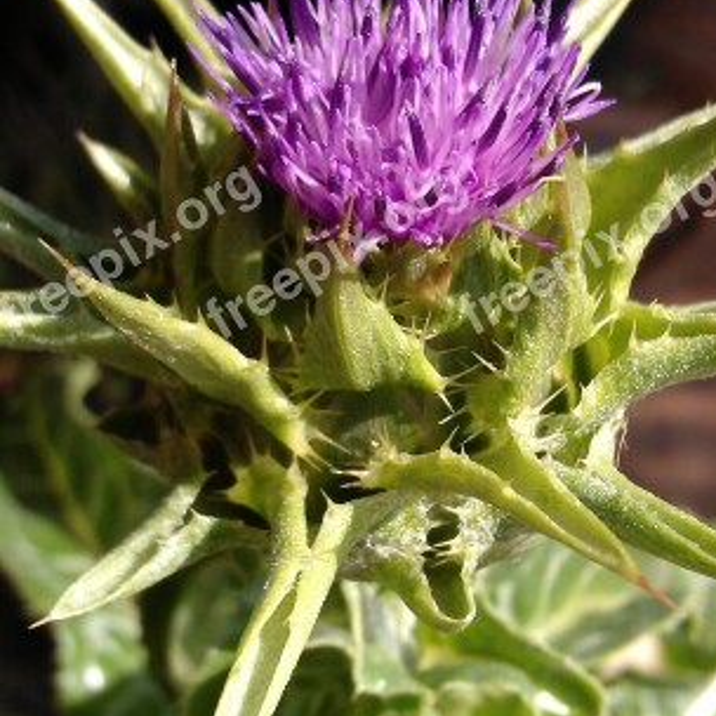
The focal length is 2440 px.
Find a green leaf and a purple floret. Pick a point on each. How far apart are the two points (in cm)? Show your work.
Green leaf: at (267, 648), depth ≈ 24.5 cm
Purple floret: at (401, 93), depth ≈ 25.4 cm
Gap in the image plane ≈ 5.8 cm
Depth gap = 25.4 - 24.5 = 0.9 cm
Straight-line distance = √(gap in the image plane² + depth gap²) = √(5.8² + 0.9²) = 5.9 cm
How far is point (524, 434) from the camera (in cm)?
26.0
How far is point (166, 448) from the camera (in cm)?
27.4
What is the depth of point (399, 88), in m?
0.254
